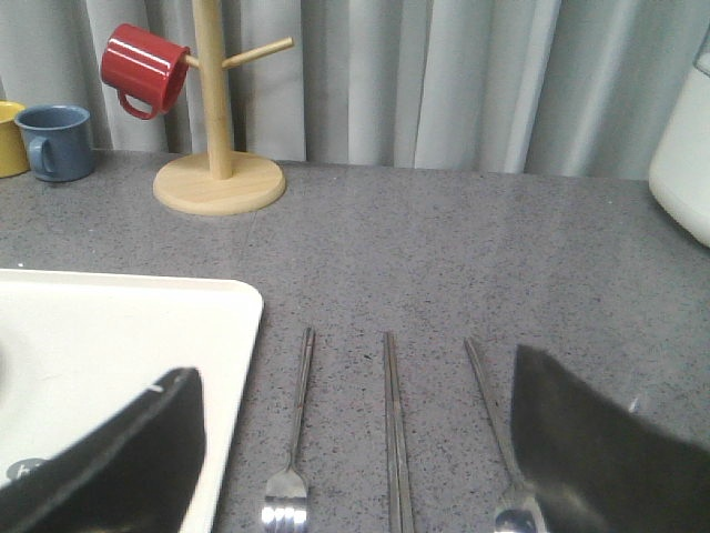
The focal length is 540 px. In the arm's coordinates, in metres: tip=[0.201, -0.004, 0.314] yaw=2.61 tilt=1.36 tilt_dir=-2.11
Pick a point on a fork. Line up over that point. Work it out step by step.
Fork: at (284, 511)
Where the gripper would land: below the picture
Offset right in the picture ≈ -0.043 m
Offset up in the picture ≈ 0.107 m
Picture right, in the arm's axes = (cos(yaw), sin(yaw)) = (cos(2.61), sin(2.61)) = (-0.862, 0.507)
Picture up, in the arm's axes = (-sin(yaw), cos(yaw)) = (-0.507, -0.862)
Move = offset right × picture right + offset up × picture up = -0.043 × (-0.862, 0.507) + 0.107 × (-0.507, -0.862) = (-0.017, -0.114) m
Target = tip + move = (0.201, -0.004) + (-0.017, -0.114) = (0.184, -0.118) m
Length of the move = √((-0.017)² + (-0.114)²) = 0.115 m
Already lined up (within 0.02 m)? 0.115 ≥ 0.02, so no
